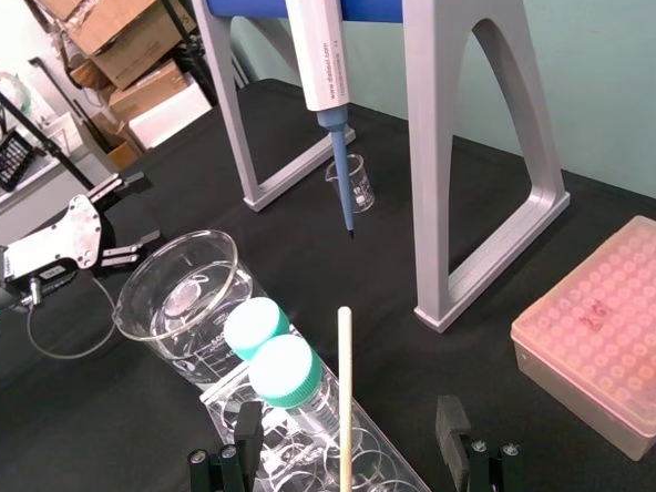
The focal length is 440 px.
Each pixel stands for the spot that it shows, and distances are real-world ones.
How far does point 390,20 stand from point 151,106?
5.450 feet

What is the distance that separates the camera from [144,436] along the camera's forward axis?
0.356m

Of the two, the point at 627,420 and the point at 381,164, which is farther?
the point at 381,164

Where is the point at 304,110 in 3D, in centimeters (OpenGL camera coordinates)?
(-3.7, 21.0, -68.2)

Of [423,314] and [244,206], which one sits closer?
[423,314]

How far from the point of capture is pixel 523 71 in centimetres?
26.4

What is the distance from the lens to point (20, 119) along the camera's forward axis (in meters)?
1.018

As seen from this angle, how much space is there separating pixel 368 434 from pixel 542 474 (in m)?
0.106

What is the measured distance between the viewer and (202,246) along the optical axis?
12.62 inches

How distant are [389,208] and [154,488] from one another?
32.0 cm

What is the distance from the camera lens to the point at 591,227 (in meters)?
0.345

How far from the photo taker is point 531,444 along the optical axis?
0.255 m

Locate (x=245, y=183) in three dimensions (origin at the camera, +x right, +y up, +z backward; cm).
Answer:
(-9.6, 7.3, -51.0)

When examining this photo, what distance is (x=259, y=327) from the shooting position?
23.0 cm

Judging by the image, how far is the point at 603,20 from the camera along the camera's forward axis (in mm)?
560

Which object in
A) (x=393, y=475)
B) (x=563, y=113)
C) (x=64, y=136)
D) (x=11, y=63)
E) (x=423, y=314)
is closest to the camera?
(x=393, y=475)

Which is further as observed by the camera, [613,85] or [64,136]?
[64,136]

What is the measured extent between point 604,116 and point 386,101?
54.1 centimetres

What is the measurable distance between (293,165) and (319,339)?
255 mm

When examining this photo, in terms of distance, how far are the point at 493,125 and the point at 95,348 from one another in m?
0.756

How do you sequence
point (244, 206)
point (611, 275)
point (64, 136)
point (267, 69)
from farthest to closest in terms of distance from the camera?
1. point (267, 69)
2. point (64, 136)
3. point (244, 206)
4. point (611, 275)

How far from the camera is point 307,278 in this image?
1.380 ft

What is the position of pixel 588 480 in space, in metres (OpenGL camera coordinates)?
(0.143, -0.129, -0.234)
